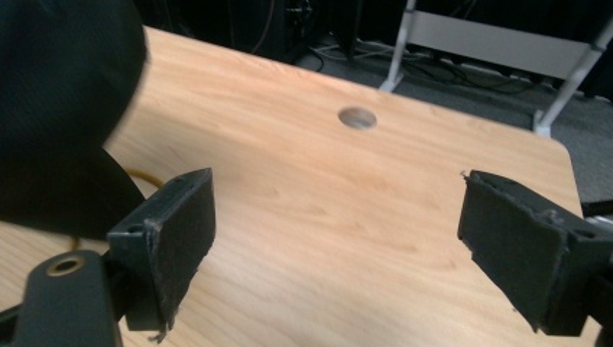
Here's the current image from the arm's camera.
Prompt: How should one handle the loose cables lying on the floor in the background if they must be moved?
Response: Gently, without pulling or kinking them.

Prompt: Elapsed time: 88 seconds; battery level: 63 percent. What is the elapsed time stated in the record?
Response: The elapsed time is 88 seconds.

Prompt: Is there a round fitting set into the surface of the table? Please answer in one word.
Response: Yes

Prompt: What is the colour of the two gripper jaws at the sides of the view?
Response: Black or very dark grey.

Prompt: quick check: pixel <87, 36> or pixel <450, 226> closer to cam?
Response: Pixel <87, 36>

